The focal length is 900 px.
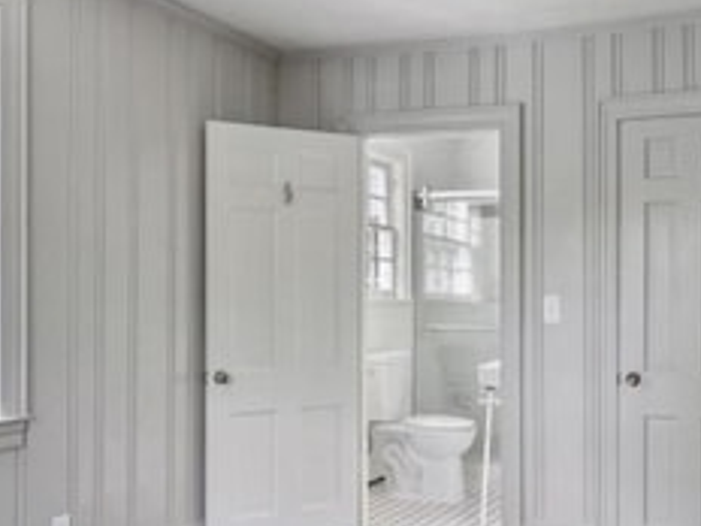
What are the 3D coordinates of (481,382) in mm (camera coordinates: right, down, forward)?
(869, 778, 5759)

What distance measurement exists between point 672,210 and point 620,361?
695mm

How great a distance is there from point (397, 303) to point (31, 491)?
317 cm

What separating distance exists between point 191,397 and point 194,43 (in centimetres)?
157

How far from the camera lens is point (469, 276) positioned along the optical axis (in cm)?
635

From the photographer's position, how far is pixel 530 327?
13.4ft

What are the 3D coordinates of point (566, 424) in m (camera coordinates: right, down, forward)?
(0.99, 0.73, 3.98)

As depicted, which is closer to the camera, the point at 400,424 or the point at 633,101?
the point at 633,101

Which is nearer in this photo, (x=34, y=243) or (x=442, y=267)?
(x=34, y=243)

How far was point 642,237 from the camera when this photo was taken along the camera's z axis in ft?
12.7

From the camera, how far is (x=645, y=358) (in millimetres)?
3827

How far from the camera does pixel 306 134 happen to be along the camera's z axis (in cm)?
435

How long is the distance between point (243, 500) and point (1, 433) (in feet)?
4.26

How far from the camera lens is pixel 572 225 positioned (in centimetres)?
402

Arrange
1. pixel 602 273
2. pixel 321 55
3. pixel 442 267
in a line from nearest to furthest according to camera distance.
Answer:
pixel 602 273 → pixel 321 55 → pixel 442 267

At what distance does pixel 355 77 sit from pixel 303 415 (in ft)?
5.54

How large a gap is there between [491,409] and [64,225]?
3.00m

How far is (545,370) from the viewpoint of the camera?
4028mm

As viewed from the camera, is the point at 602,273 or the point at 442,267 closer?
the point at 602,273

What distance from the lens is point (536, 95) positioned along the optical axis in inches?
163

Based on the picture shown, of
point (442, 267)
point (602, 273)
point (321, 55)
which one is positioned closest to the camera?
point (602, 273)

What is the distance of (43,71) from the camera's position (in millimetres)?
3402

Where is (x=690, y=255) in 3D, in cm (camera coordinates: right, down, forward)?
(147, -3, 376)
